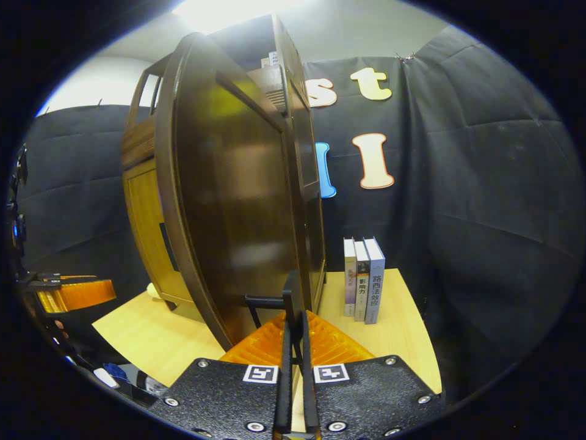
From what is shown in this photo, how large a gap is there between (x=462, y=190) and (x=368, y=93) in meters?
0.744

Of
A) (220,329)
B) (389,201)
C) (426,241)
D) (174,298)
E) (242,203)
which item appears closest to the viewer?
(220,329)

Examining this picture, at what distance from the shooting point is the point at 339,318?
52.1cm

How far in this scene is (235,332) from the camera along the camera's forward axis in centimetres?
12.3

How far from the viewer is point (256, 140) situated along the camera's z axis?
195 mm

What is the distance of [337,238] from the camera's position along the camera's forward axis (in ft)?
3.149

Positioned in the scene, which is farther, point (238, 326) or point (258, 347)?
point (238, 326)

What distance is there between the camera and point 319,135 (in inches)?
34.41

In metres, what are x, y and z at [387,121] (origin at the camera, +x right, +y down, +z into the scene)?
(0.476, -0.566, 0.787)

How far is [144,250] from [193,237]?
0.599m

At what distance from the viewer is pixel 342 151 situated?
0.870 metres

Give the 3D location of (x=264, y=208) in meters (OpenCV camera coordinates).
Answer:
(-0.032, -0.014, 0.217)

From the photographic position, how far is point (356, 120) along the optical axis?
82.5cm

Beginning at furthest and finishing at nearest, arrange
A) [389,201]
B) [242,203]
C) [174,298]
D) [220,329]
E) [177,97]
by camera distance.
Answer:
1. [389,201]
2. [174,298]
3. [242,203]
4. [220,329]
5. [177,97]

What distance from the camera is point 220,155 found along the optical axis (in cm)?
13.1

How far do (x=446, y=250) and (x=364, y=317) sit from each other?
0.409m

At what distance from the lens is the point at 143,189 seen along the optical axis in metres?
0.429

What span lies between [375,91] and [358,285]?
105.6 centimetres

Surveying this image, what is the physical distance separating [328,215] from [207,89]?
881 mm

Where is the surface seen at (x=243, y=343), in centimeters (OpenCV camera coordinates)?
(-2.9, 8.0, 8.9)

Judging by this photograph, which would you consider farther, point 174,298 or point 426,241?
point 426,241

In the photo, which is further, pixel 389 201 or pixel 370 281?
pixel 389 201
